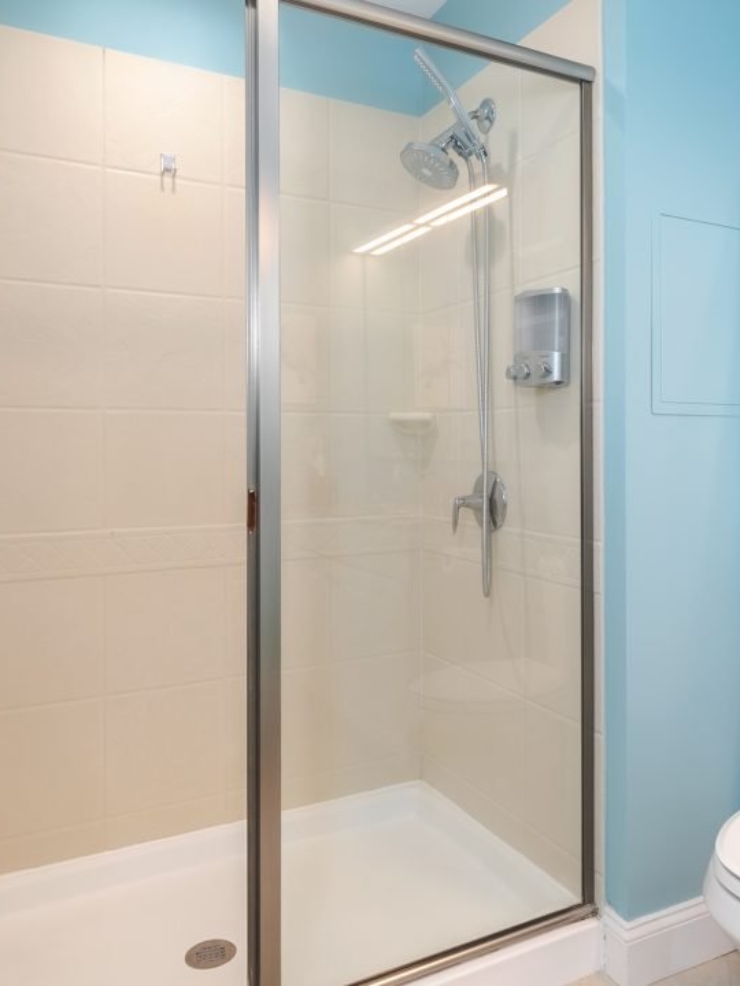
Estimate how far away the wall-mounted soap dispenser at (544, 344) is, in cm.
178.3
